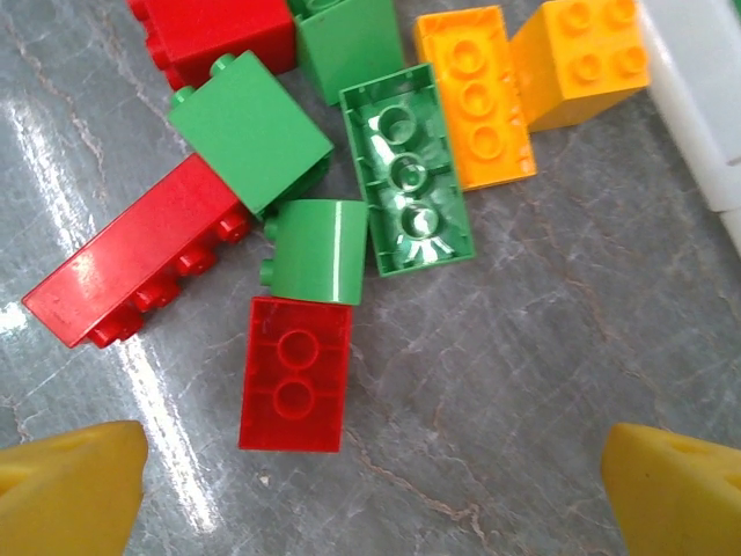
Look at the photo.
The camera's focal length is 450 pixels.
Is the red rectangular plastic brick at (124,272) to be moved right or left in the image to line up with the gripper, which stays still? right
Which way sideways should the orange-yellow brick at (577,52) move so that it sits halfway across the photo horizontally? left
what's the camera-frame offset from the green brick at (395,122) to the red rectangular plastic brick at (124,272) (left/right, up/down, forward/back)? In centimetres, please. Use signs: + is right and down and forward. -7.8, 5.1, -2.6
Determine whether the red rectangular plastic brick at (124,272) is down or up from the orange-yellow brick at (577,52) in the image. down
